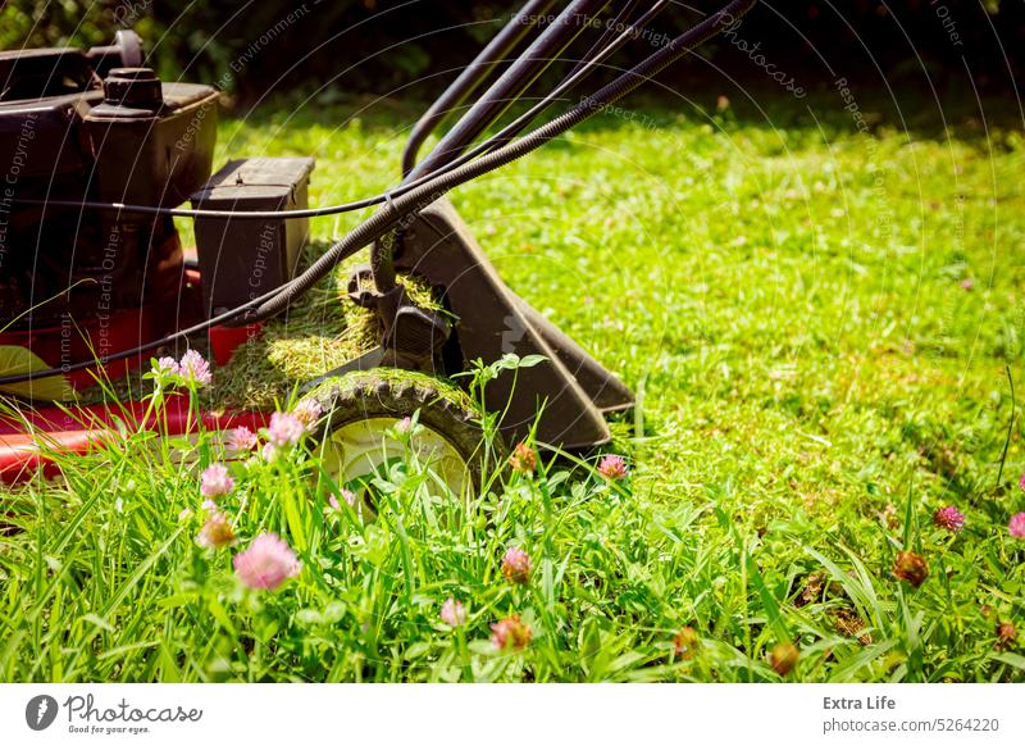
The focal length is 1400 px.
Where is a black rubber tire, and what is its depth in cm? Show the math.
Location: (406, 403)
Opposite edges: (322, 385), (504, 444)
Size in pixels = sqrt((504 - 322)**2 + (444 - 385)**2) = 191 px
True size ~ 18.9 cm
Depth = focal length * true size / size in pixels = 1400 * 18.9 / 191 = 138.5 cm
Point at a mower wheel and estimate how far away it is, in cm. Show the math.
Location: (382, 436)
Opposite edges: (308, 397), (502, 449)
Size in pixels = sqrt((502 - 308)**2 + (449 - 397)**2) = 201 px
True size ~ 20.1 cm
Depth = focal length * true size / size in pixels = 1400 * 20.1 / 201 = 140.0 cm
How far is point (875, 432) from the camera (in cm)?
174.1
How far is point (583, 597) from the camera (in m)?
1.285
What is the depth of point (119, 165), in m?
1.447
